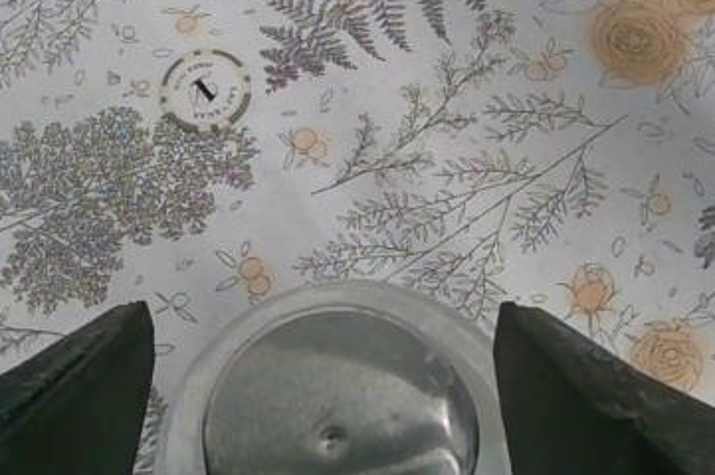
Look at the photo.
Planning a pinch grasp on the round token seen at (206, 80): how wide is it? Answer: About 0.040 m.
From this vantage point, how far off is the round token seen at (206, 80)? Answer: About 0.373 m.
